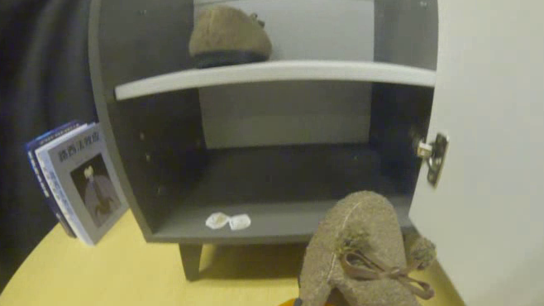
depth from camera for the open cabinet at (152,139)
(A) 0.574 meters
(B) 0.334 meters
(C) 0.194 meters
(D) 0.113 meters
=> (B)
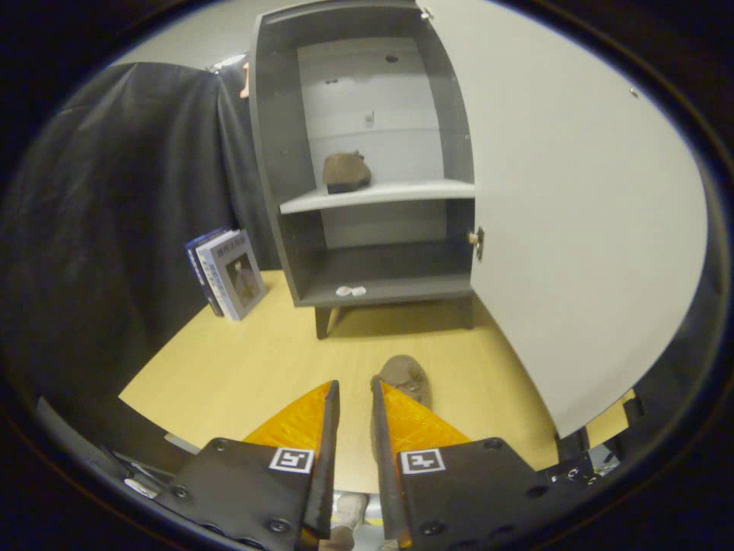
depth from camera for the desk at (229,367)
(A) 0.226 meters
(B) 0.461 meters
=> (B)
